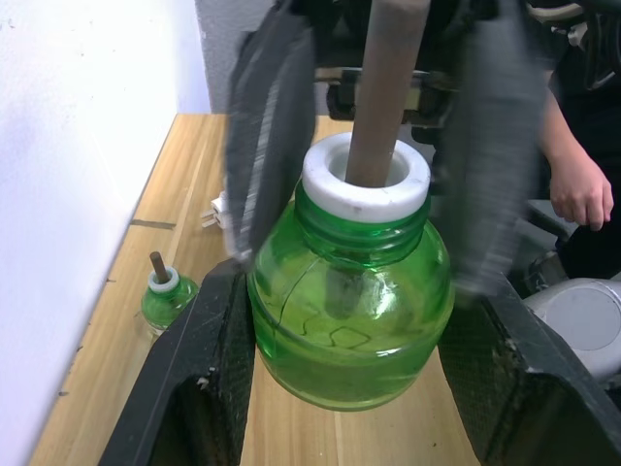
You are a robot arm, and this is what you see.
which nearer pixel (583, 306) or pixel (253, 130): pixel (253, 130)
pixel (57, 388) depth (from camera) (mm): 271
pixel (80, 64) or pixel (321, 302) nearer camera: pixel (321, 302)
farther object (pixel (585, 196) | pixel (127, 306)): pixel (585, 196)
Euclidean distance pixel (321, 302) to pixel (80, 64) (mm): 331
